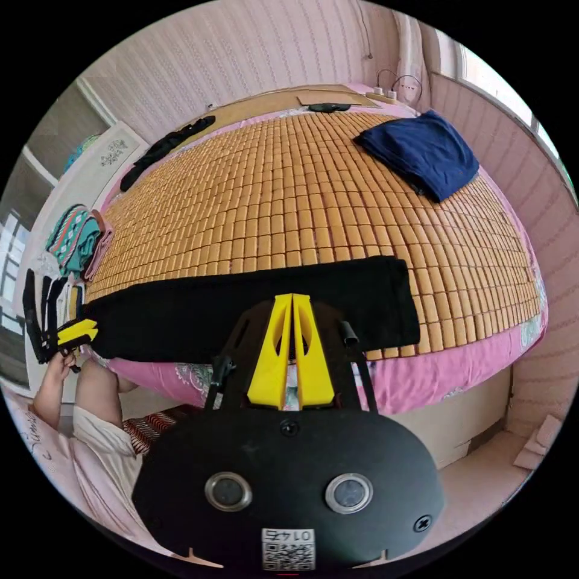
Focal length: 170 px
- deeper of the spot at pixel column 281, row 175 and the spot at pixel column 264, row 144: The spot at pixel column 264, row 144
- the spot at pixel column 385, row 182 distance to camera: 28.7 centimeters
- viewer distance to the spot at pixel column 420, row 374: 18.6 centimeters
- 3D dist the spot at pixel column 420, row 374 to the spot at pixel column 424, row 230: 24.7 centimeters
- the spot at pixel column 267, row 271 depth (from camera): 27.5 centimeters
